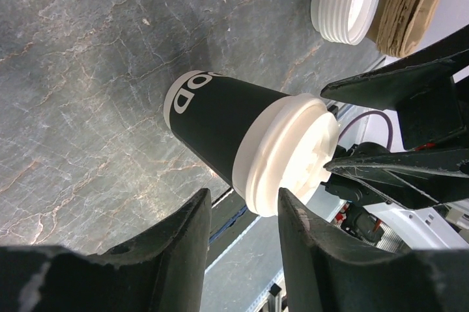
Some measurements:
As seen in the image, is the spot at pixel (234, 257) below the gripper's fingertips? yes
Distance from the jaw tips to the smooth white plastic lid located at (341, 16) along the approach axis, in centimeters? 22.3
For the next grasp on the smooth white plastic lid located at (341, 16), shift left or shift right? right
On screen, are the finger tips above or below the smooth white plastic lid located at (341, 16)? below
